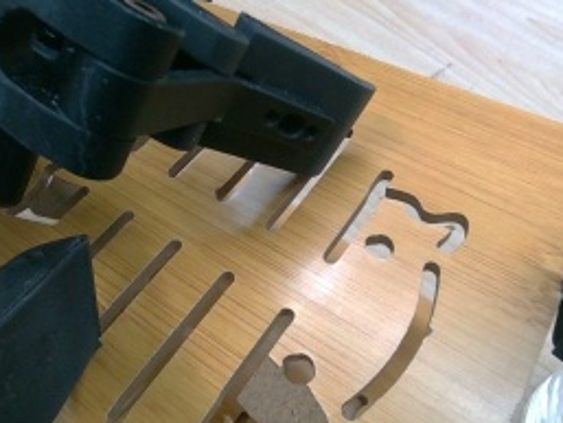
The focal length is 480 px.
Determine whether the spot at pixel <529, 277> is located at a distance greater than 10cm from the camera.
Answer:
No.
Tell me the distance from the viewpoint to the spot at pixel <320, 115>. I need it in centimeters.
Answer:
The spot at pixel <320, 115> sits about 8.9cm away.
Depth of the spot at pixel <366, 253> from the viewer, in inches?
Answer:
That's 3.6in.
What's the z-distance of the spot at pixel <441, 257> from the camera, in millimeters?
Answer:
Depth: 89mm.
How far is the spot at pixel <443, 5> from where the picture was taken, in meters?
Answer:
Roughly 0.319m.
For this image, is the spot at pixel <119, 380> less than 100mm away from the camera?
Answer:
Yes.
